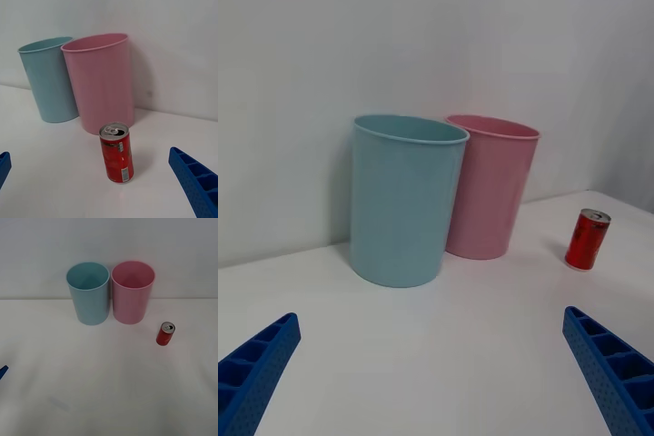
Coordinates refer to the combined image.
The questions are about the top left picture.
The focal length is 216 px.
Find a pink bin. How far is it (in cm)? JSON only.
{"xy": [100, 83], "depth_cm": 48.3}
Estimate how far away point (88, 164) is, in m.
0.455
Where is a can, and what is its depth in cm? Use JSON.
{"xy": [116, 153], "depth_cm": 36.1}
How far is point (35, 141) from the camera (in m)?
0.570
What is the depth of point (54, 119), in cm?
63.4
